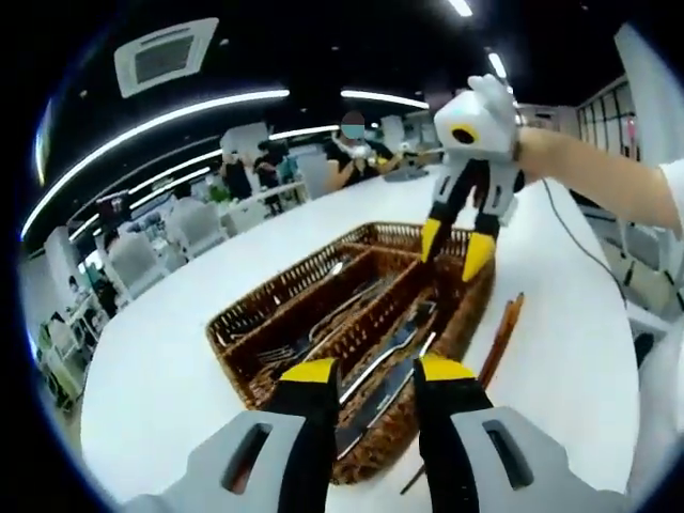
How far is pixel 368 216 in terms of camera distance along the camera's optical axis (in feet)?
1.457

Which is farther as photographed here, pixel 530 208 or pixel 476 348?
pixel 530 208

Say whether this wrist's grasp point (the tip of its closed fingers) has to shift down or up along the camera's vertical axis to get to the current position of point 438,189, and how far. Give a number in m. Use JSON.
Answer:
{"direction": "up", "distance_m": 0.124}

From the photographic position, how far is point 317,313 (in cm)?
24.9

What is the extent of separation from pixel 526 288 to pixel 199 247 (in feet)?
2.674

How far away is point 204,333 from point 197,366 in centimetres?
5.9

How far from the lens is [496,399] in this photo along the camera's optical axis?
0.136 m

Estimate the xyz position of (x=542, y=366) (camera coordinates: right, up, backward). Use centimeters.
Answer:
(15.7, -9.2, -14.1)

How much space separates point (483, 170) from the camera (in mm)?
193

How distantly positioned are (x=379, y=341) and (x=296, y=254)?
237 millimetres

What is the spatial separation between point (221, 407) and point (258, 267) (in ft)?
0.851

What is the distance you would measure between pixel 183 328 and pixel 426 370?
40.1cm

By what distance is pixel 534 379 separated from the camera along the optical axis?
13.5 cm

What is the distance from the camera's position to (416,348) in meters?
0.190

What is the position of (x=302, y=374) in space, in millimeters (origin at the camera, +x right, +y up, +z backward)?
(-29, -51, -92)

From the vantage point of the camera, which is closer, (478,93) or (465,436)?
(465,436)

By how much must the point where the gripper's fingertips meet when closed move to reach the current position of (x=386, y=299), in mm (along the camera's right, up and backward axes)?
(22, 15, -94)

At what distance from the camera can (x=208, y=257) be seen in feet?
1.597

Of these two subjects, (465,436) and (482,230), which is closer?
(465,436)

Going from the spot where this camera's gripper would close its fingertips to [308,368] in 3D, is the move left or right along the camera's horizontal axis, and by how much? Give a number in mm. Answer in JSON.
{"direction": "left", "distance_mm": 25}

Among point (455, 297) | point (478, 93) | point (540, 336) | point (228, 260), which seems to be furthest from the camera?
point (228, 260)

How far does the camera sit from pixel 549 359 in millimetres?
142

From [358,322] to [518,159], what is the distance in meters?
0.218

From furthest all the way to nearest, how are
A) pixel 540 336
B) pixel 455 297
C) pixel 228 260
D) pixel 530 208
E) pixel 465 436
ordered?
pixel 228 260 > pixel 530 208 > pixel 455 297 > pixel 540 336 > pixel 465 436

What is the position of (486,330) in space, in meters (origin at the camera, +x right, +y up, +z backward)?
(0.116, -0.065, -0.190)

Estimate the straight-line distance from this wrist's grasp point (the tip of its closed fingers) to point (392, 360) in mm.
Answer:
75

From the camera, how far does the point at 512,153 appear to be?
153 mm
